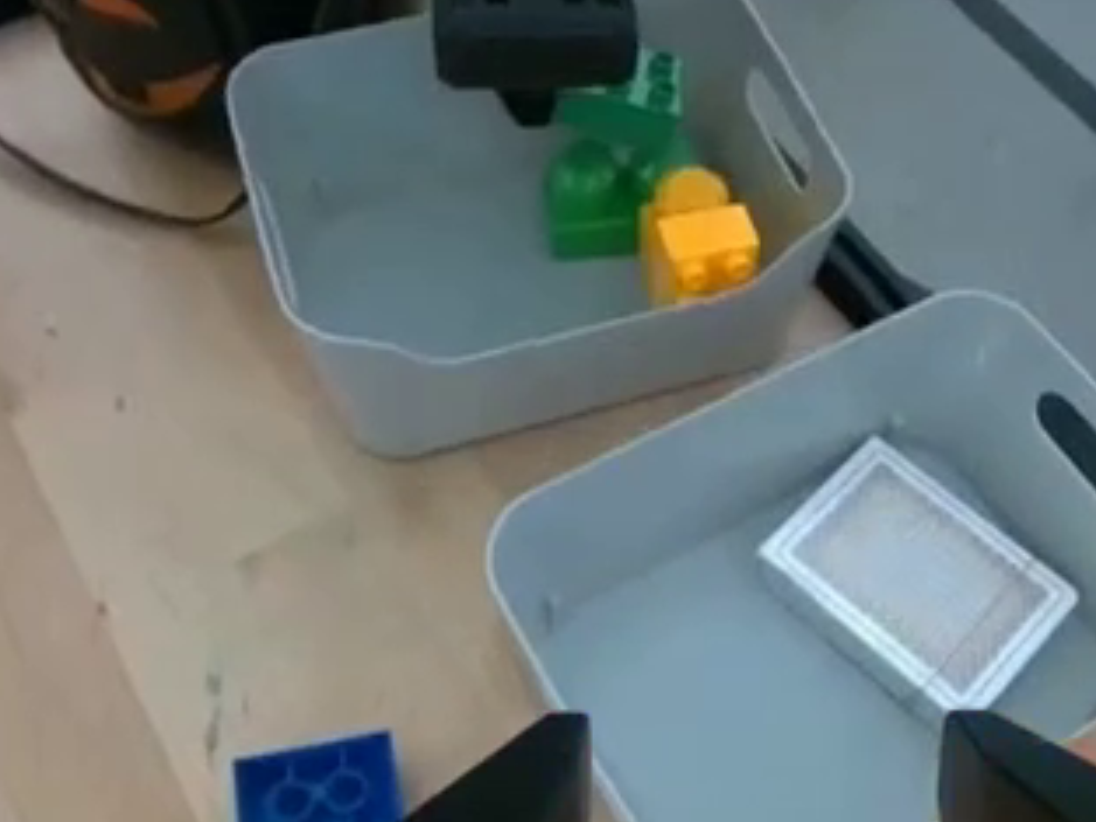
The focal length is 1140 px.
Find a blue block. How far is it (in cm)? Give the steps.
Position in the image: (316, 795)
Edge pixels: (241, 816), (396, 788)
Size in the image = √((396 - 241)² + (816 - 788)²) = 158 px
Real size ≈ 4.6 cm
Depth = focal length × real size / size in the image = 1140 × 4.6 / 158 = 33.2 cm
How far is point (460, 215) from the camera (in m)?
0.468
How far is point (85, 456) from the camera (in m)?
0.411
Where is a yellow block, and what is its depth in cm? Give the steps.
Position in the image: (698, 246)
Edge pixels: (692, 211), (709, 297)
Size in the image = √((709 - 692)² + (297 - 211)²) = 88 px
Real size ≈ 3.0 cm
Depth = focal length × real size / size in the image = 1140 × 3.0 / 88 = 38.9 cm
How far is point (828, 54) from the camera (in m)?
1.779
